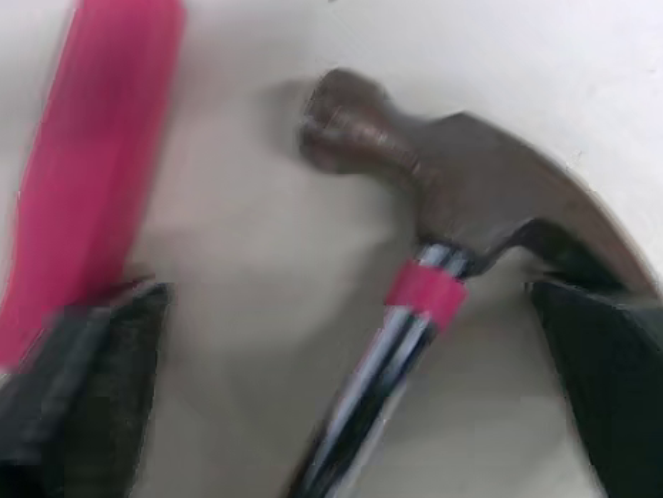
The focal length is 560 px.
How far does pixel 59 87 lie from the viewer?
3.81 inches

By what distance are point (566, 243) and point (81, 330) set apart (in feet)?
0.24

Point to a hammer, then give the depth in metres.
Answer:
(464, 189), 0.090 metres

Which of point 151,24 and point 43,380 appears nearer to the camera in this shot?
point 43,380

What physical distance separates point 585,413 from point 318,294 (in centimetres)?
4.7

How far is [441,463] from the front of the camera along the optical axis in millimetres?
93

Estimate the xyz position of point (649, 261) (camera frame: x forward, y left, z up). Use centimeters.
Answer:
(10.3, -5.7, -0.2)

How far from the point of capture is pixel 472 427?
0.10 m

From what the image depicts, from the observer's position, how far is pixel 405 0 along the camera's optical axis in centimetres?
11.9

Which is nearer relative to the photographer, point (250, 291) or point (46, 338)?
point (46, 338)

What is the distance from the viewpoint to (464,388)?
0.319 ft

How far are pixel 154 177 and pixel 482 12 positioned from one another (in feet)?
0.25

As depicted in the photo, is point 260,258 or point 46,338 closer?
point 46,338

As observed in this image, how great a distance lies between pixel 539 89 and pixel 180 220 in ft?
0.25

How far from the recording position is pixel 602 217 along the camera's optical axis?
0.299 ft

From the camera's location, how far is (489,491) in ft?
0.30

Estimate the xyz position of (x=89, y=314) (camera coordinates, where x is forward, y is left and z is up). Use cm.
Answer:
(6.9, 3.1, -0.8)

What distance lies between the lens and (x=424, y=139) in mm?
93
